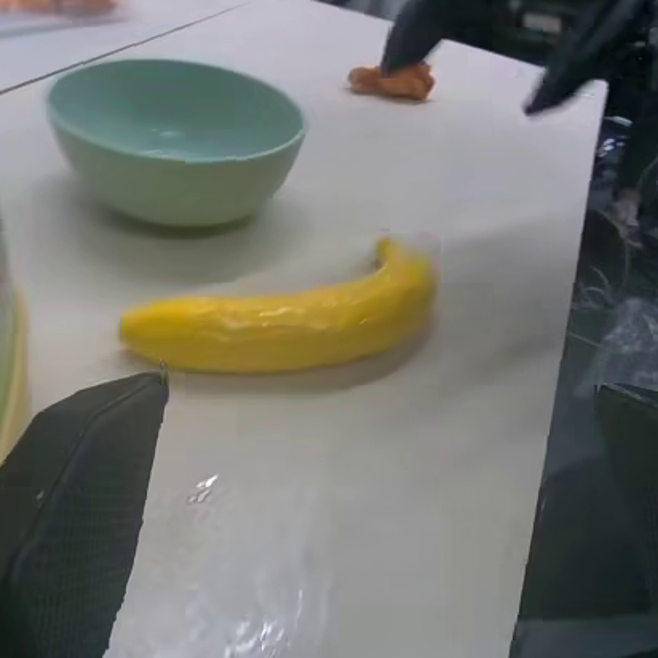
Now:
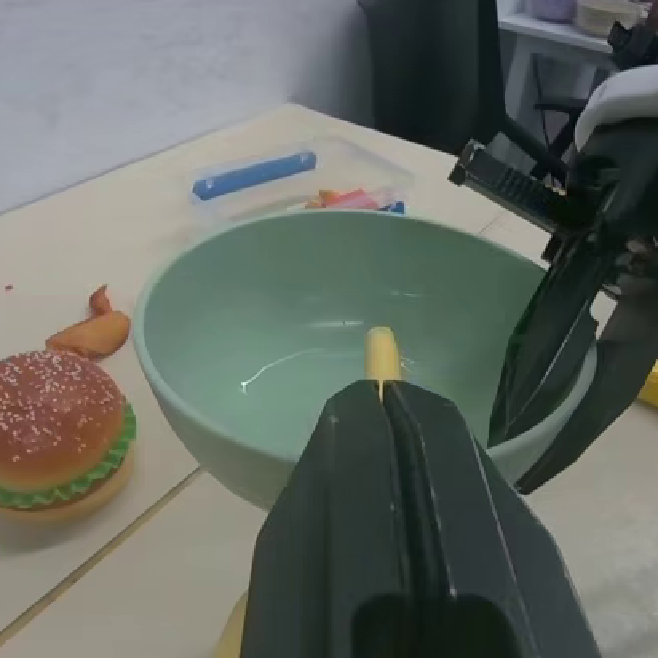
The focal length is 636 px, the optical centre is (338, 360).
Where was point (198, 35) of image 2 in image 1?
out of view
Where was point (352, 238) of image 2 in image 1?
out of view
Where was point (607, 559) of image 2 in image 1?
[327, 218]
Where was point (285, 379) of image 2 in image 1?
out of view
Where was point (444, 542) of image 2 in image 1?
on the gripper
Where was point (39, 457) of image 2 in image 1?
out of view
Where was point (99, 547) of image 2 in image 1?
out of view
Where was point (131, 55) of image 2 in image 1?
out of view
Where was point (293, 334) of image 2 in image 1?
out of view
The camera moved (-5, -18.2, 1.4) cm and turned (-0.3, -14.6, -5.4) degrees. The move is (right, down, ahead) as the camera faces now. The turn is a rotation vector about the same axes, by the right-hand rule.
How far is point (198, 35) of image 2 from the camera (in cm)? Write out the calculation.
Same point in image 1: out of view, so can't triangulate
Depth by eye ≈ 76.5 cm
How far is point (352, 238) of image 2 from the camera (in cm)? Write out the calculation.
Same point in image 1: out of view, so can't triangulate
Depth by eye ≈ 22.1 cm
